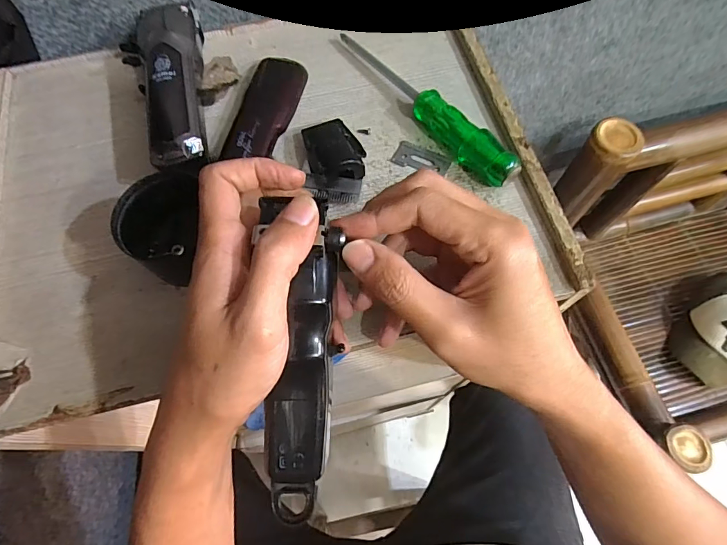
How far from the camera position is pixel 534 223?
0.956ft

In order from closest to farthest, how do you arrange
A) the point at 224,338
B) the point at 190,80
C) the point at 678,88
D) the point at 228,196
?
the point at 224,338 → the point at 228,196 → the point at 190,80 → the point at 678,88

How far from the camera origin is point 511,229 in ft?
0.641

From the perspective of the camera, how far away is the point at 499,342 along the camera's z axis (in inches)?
7.97

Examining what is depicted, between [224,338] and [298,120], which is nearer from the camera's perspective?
[224,338]

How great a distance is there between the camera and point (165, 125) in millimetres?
293

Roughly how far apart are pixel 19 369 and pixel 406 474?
0.934 meters

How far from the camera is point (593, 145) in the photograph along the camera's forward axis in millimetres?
615

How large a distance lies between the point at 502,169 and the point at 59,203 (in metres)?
0.317

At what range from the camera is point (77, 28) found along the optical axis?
0.371 meters

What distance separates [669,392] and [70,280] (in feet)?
3.145

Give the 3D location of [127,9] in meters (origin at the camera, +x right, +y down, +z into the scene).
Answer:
(-0.204, -0.228, 0.366)

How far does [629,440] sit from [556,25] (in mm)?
468

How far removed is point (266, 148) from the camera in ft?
1.017

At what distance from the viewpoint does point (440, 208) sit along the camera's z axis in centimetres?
19.9

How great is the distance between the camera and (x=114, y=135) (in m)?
0.331

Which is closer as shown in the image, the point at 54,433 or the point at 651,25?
the point at 54,433

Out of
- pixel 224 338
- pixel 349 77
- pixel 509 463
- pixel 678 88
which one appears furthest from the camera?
pixel 678 88

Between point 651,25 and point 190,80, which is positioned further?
point 651,25

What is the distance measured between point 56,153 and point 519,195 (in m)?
0.350

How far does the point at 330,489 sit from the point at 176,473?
0.917m

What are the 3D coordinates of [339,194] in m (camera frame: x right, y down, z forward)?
(-0.017, -0.057, 0.306)

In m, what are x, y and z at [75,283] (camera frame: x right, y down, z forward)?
(-0.194, 0.007, 0.284)
